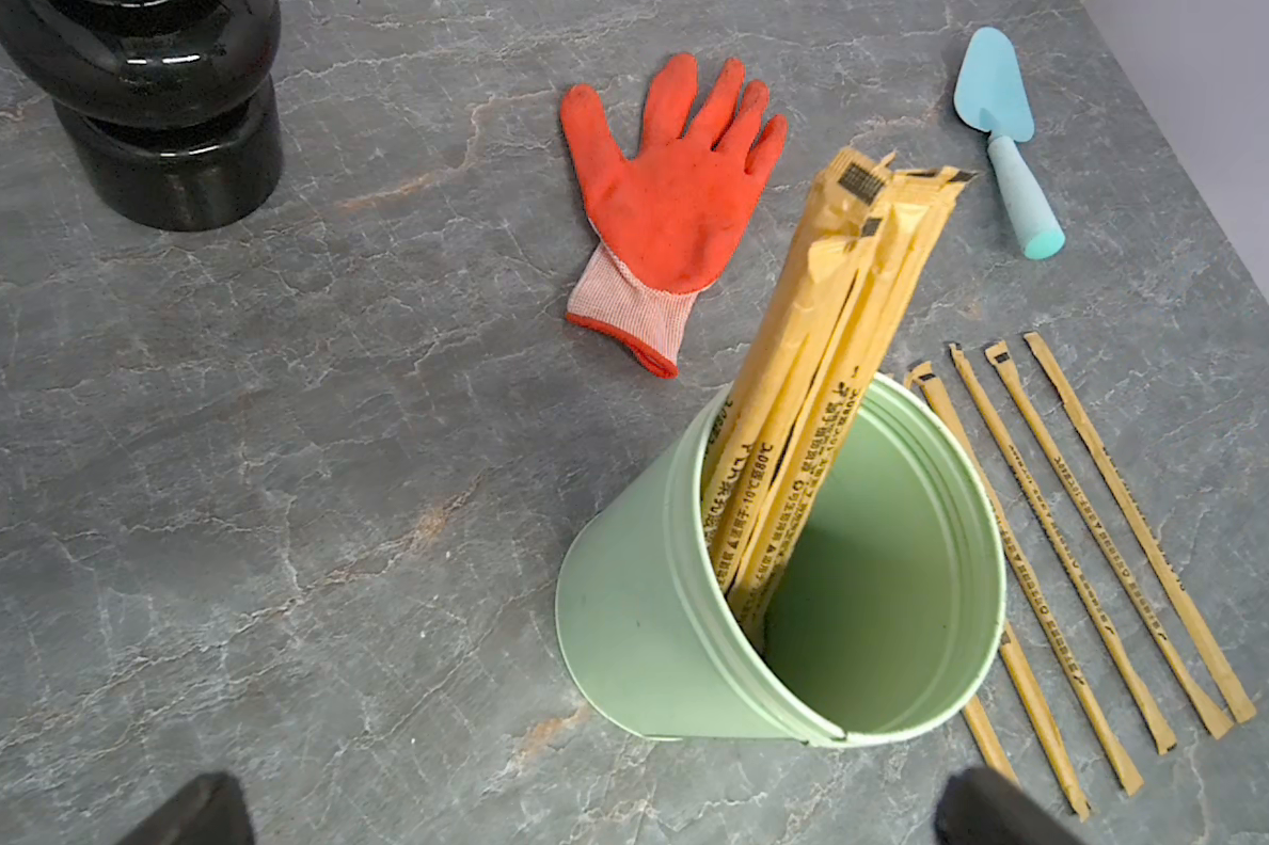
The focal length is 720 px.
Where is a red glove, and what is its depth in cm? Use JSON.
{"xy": [667, 204], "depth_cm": 42.9}
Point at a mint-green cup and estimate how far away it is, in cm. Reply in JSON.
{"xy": [887, 612], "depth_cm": 25.8}
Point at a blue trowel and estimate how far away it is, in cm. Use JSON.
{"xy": [994, 110], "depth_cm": 55.4}
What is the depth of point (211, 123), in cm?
31.0
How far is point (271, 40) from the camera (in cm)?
30.2
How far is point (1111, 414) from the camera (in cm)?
48.4
